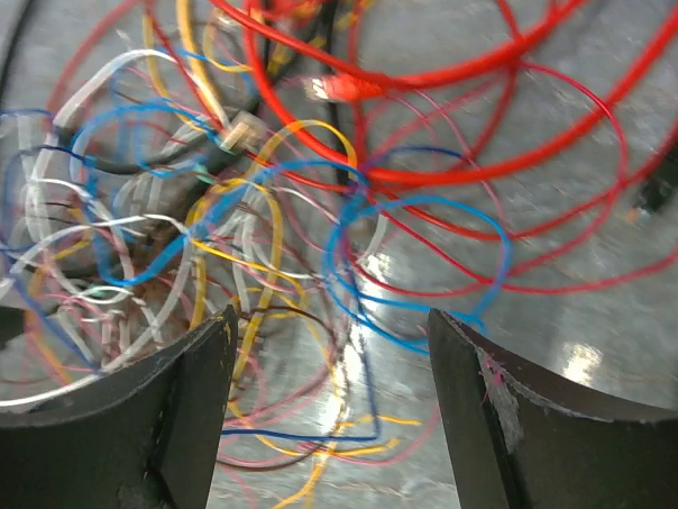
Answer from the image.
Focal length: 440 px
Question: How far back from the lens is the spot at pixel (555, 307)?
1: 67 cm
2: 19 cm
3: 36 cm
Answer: 2

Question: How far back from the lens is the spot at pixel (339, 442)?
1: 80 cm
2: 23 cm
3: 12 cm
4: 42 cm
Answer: 2

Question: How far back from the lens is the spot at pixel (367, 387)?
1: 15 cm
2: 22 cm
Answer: 2

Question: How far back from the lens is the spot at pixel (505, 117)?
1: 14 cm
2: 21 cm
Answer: 2

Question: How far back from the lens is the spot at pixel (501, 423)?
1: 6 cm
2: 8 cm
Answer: 2

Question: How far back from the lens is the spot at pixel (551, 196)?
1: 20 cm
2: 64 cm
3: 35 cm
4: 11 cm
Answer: 1

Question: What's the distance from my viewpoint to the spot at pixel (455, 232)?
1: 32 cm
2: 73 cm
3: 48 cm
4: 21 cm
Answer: 4

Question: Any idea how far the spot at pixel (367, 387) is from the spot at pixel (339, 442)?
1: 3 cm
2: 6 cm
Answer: 1

